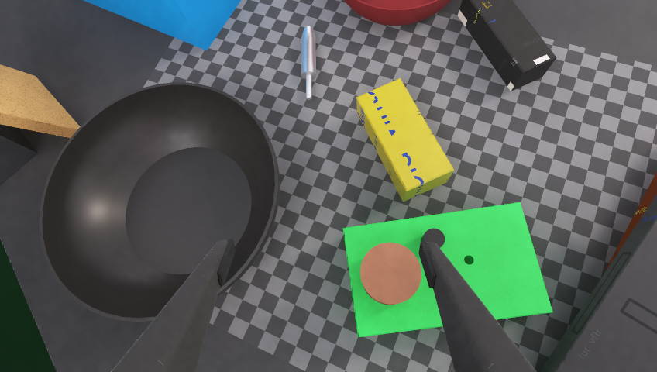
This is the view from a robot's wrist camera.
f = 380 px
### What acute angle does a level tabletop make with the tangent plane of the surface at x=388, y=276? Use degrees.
About 0 deg.

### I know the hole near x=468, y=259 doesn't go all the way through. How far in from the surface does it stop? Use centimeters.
About 0.9 centimeters.

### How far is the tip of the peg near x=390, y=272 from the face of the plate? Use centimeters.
About 2.3 centimeters.

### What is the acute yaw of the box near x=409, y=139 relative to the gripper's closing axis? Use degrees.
About 66 deg.

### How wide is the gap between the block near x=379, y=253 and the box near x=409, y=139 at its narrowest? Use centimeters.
About 1.6 centimeters.

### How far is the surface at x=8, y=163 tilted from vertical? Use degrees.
About 0 deg.

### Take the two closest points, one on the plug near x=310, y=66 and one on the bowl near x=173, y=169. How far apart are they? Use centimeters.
About 4.7 centimeters.

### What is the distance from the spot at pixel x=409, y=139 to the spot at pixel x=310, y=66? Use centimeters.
About 8.9 centimeters.

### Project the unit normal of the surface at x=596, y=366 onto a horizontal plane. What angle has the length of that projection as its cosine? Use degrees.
About 77 deg.

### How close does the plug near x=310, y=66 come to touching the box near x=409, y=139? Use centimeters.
About 3.2 centimeters.

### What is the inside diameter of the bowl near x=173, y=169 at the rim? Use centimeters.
About 13.0 centimeters.

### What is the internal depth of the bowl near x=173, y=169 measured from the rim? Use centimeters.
About 3.7 centimeters.

